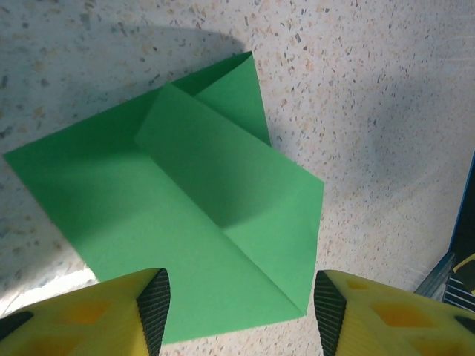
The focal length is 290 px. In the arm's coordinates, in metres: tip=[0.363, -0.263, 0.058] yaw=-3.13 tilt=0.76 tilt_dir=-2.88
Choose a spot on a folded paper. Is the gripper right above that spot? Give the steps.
Folded paper: at (185, 208)
Going straight down, the gripper lands at: (172, 234)
Gap right in the image ~ 0.007 m
Gap up in the image ~ 0.011 m
Image right, in the arm's axes = (cos(yaw), sin(yaw)) = (cos(-3.13), sin(-3.13)) = (-1.000, -0.012)
Image up, in the arm's axes = (-sin(yaw), cos(yaw)) = (0.012, -1.000)
Move = gap right * image right + gap up * image up = 0.007 * (-1.000, -0.012) + 0.011 * (0.012, -1.000) = (-0.007, -0.011) m
Target = tip + move = (0.363, -0.263) + (-0.007, -0.011) = (0.356, -0.274) m
Length of the move = sqrt((-0.007)**2 + (-0.011)**2) = 0.013 m
Lined up (within 0.02 m)? 0.013 < 0.02, so yes
